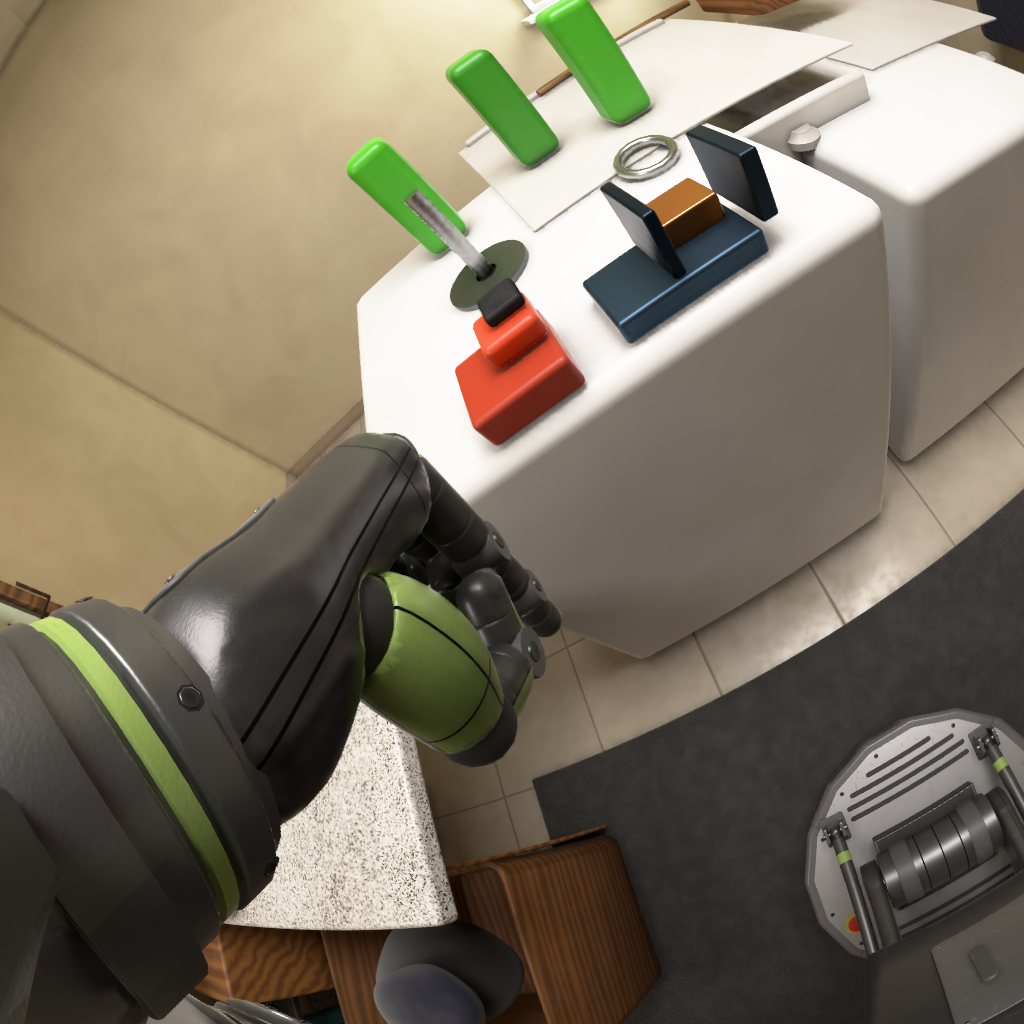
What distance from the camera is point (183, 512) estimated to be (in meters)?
2.085

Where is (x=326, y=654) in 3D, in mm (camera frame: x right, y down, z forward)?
(-30, 23, 78)

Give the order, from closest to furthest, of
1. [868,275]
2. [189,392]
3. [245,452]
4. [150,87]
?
[868,275], [150,87], [189,392], [245,452]

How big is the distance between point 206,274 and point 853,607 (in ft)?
8.834

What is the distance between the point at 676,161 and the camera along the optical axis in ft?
2.019

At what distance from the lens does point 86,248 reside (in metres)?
1.497

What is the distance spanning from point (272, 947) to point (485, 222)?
1.652m

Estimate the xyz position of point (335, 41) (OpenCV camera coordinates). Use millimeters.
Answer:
(-666, -1775, 1266)

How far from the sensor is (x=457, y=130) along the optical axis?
1.705 metres

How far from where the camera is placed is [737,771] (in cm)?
104.6

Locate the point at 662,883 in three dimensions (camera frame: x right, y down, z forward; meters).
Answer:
(0.379, 0.937, 1.015)

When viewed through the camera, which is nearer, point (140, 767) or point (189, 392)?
point (140, 767)

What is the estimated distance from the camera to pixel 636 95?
67.4 centimetres

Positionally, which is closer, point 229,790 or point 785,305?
point 229,790

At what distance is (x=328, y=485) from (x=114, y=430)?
261.8 cm

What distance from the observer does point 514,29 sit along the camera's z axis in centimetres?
138.8

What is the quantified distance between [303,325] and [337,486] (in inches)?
98.25

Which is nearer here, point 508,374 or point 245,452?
point 508,374

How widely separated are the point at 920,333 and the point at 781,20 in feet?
3.221

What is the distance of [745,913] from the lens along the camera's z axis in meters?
0.866

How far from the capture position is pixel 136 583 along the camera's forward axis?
168.5 cm

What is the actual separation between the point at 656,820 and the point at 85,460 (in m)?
2.535

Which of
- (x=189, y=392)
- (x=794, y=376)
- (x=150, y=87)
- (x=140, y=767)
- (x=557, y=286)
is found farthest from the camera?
(x=189, y=392)
